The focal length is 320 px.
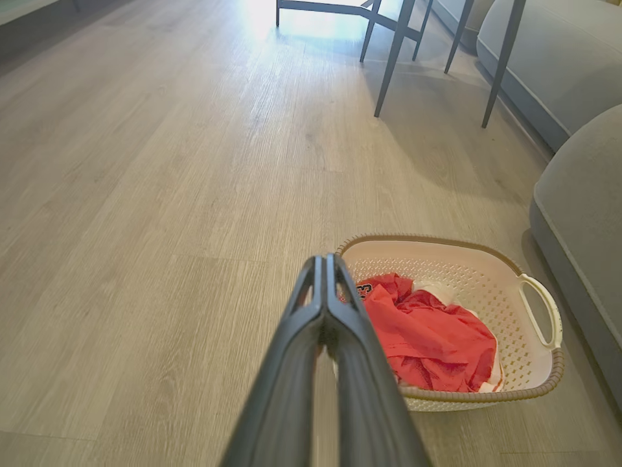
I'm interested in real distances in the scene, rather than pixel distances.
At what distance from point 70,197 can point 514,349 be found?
36.05 inches

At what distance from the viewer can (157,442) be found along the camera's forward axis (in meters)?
0.428

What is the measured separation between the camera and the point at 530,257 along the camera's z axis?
0.679 m

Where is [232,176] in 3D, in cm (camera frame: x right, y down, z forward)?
(-19.5, -14.3, 80.5)

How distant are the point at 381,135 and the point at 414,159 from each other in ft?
0.476

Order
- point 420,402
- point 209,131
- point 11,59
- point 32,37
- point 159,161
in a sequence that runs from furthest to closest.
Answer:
point 32,37 > point 11,59 > point 209,131 > point 159,161 > point 420,402

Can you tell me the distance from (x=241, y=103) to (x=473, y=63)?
1.171 m

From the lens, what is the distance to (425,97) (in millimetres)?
1174

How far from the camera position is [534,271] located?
0.651m

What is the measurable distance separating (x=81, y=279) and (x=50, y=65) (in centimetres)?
101.6

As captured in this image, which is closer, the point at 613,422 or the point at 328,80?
the point at 613,422

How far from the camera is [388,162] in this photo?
88.8 centimetres

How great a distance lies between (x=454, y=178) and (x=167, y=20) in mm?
1520

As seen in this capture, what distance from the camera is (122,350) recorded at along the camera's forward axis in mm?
506

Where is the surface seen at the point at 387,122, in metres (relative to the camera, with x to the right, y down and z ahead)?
(0.257, -0.374, 1.037)

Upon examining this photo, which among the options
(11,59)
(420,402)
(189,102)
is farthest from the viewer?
(11,59)

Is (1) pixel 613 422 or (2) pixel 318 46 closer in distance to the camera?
(1) pixel 613 422

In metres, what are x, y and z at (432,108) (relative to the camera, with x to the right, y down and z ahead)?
(0.446, -0.461, 1.123)

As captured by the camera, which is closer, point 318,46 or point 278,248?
point 278,248

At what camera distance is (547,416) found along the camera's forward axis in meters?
0.468

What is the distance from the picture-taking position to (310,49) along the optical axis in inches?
54.78

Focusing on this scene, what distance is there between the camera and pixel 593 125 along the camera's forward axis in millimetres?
527

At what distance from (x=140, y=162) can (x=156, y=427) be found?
62.3cm
